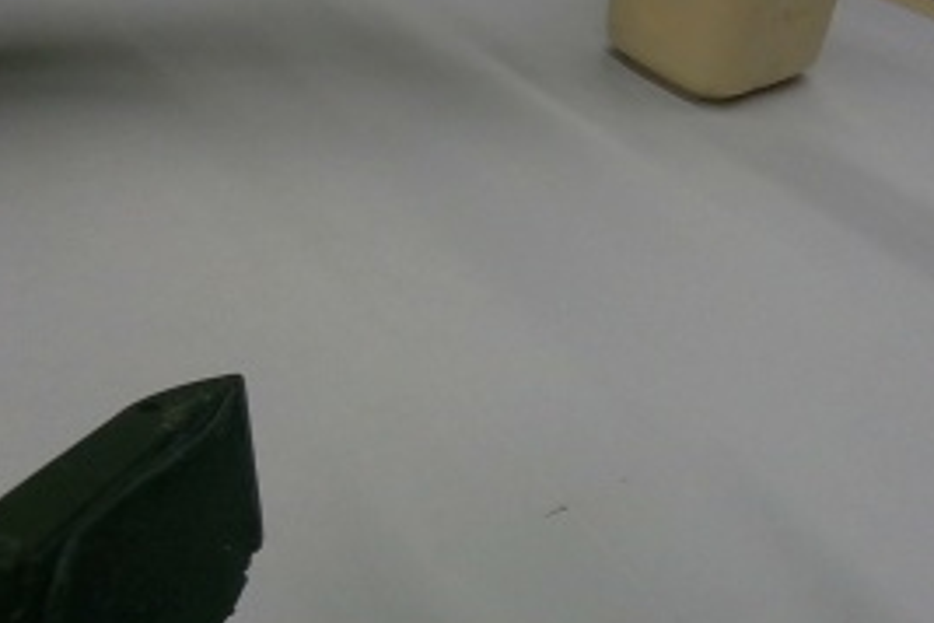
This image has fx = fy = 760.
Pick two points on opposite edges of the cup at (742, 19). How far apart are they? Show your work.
Actual size ≈ 9.6 cm
Opposite edges: (610, 19), (830, 19)
Size in the image = 830 − 610 = 220 px
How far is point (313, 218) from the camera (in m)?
0.253
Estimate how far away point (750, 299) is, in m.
0.238
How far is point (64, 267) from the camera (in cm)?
22.7
